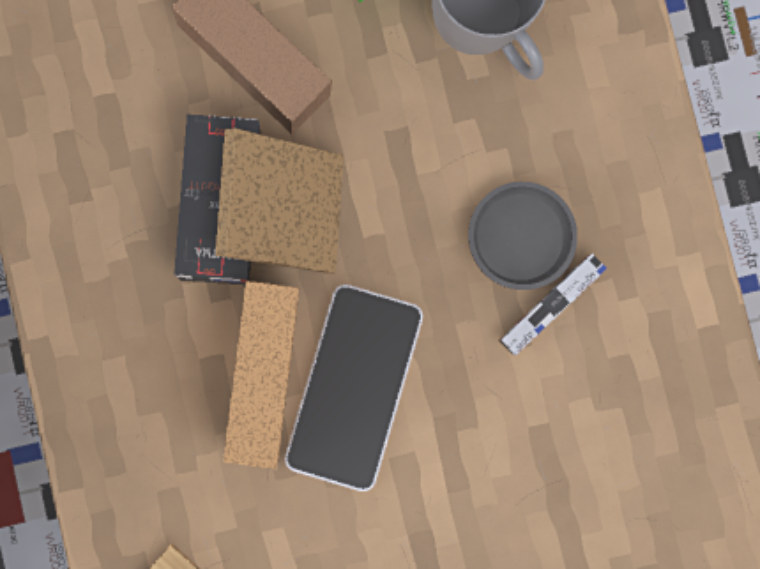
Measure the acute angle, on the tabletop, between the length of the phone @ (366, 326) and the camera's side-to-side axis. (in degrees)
about 74°
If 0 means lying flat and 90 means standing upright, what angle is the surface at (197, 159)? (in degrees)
about 0°
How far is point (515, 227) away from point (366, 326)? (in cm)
about 14.9 centimetres
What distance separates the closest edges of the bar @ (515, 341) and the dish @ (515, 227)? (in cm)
about 0.5 centimetres
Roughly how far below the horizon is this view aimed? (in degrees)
about 84°
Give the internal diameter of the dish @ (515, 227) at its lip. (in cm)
about 8.1 centimetres
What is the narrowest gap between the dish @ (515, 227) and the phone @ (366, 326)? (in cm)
about 5.9 centimetres
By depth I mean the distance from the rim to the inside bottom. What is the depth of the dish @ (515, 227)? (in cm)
about 1.3 centimetres
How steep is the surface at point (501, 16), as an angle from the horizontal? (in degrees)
about 0°
